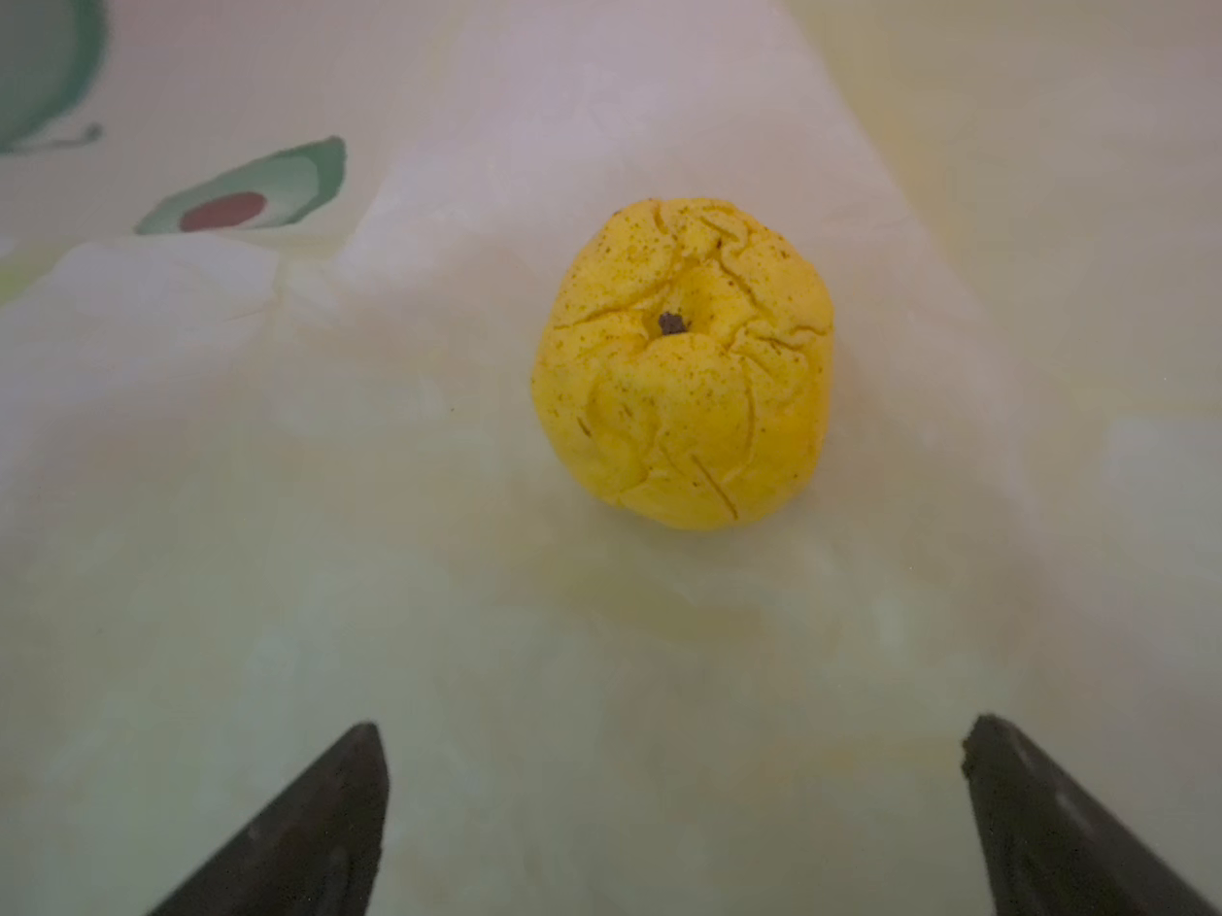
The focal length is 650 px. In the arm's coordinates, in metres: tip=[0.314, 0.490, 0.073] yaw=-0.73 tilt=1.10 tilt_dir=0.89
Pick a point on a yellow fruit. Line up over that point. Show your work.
Yellow fruit: pixel (682, 364)
Spot straight below the gripper: (696, 812)
Gap right in the picture ~ 0.002 m
Gap up in the picture ~ 0.067 m
Picture right, in the arm's axes = (cos(yaw), sin(yaw)) = (cos(-0.73), sin(-0.73)) = (0.745, -0.667)
Picture up, in the arm's axes = (-sin(yaw), cos(yaw)) = (0.667, 0.745)
Move = gap right * picture right + gap up * picture up = 0.002 * (0.745, -0.667) + 0.067 * (0.667, 0.745) = (0.046, 0.049) m
New position = tip + move = (0.314, 0.490) + (0.046, 0.049) = (0.360, 0.539) m
Length of the move = sqrt(0.046**2 + 0.049**2) = 0.067 m
Lined up to begin with (within 0.02 m)? 0.067 >= 0.02, so no
